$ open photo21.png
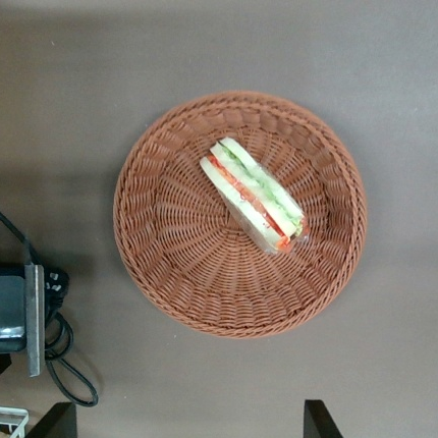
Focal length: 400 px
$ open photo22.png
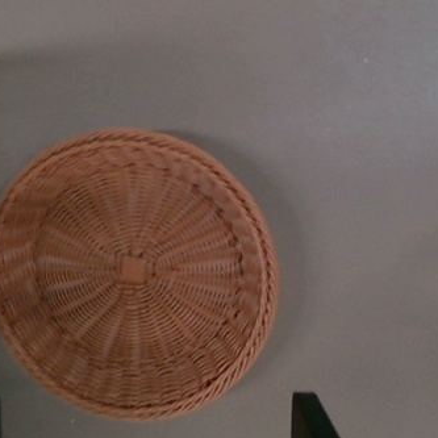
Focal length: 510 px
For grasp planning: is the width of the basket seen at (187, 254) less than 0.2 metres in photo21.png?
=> No.
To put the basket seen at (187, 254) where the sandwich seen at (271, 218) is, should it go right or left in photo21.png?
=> Right.
